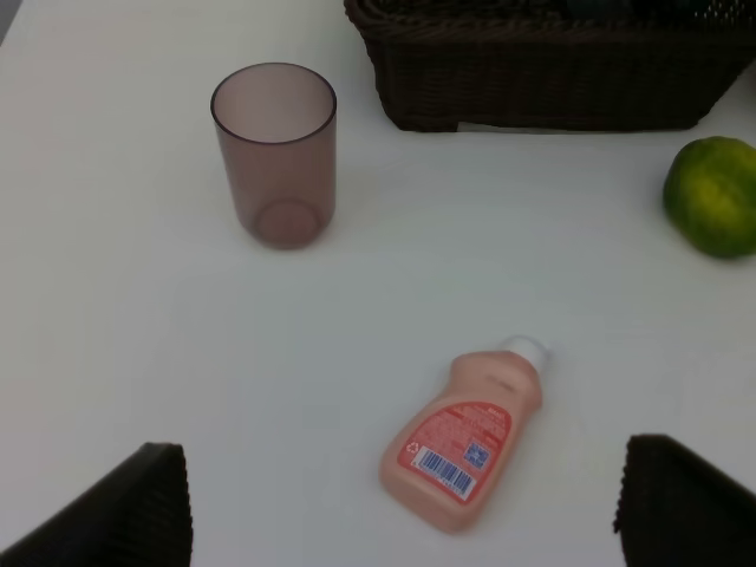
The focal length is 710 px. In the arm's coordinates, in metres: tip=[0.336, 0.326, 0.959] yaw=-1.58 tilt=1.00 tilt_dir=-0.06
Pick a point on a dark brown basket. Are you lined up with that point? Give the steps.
Dark brown basket: pixel (508, 64)
Where the gripper would land if lowered straight down: below the picture
Gap right in the picture ≈ 0.096 m
Gap up in the picture ≈ 0.339 m
Picture right, in the arm's axes = (cos(yaw), sin(yaw)) = (cos(-1.58), sin(-1.58)) = (-0.009, -1.000)
Picture up, in the arm's axes = (-sin(yaw), cos(yaw)) = (1.000, -0.009)
Move = gap right × picture right + gap up × picture up = 0.096 × (-0.009, -1.000) + 0.339 × (1.000, -0.009) = (0.338, -0.099) m
Target = tip + move = (0.336, 0.326) + (0.338, -0.099) = (0.674, 0.227) m
Distance to move = √(0.338² + (-0.099)²) = 0.352 m
Lined up (within 0.02 m)? 0.352 ≥ 0.02, so no
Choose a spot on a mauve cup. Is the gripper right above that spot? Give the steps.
Mauve cup: pixel (274, 109)
Where the gripper would land if lowered straight down: below the picture
Gap right in the picture ≈ -0.053 m
Gap up in the picture ≈ 0.292 m
Picture right, in the arm's axes = (cos(yaw), sin(yaw)) = (cos(-1.58), sin(-1.58)) = (-0.009, -1.000)
Picture up, in the arm's axes = (-sin(yaw), cos(yaw)) = (1.000, -0.009)
Move = gap right × picture right + gap up × picture up = -0.053 × (-0.009, -1.000) + 0.292 × (1.000, -0.009) = (0.292, 0.050) m
Target = tip + move = (0.336, 0.326) + (0.292, 0.050) = (0.628, 0.376) m
Distance to move = √(0.292² + 0.050²) = 0.296 m
Lined up (within 0.02 m)? 0.296 ≥ 0.02, so no
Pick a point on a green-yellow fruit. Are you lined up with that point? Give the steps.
Green-yellow fruit: pixel (710, 188)
Where the gripper would land if lowered straight down: below the picture
Gap right in the picture ≈ 0.219 m
Gap up in the picture ≈ 0.257 m
Picture right, in the arm's axes = (cos(yaw), sin(yaw)) = (cos(-1.58), sin(-1.58)) = (-0.009, -1.000)
Picture up, in the arm's axes = (-sin(yaw), cos(yaw)) = (1.000, -0.009)
Move = gap right × picture right + gap up × picture up = 0.219 × (-0.009, -1.000) + 0.257 × (1.000, -0.009) = (0.255, -0.221) m
Target = tip + move = (0.336, 0.326) + (0.255, -0.221) = (0.591, 0.105) m
Distance to move = √(0.255² + (-0.221)²) = 0.337 m
Lined up (within 0.02 m)? 0.337 ≥ 0.02, so no
